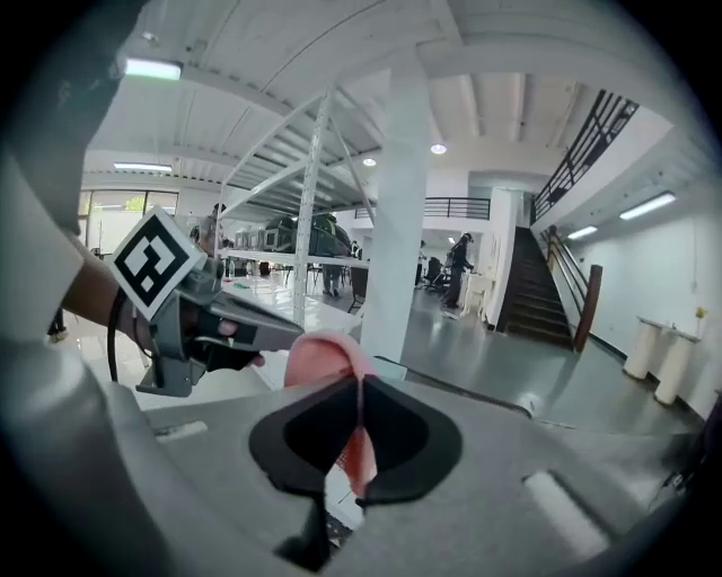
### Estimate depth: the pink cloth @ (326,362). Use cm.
11.3

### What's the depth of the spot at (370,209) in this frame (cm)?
95.0

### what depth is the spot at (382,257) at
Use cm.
93.2

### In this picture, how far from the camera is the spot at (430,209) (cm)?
567.6

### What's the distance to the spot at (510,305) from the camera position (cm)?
203.2

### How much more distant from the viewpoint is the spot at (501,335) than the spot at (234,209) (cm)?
82.6

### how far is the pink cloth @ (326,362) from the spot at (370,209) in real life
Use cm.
99.2

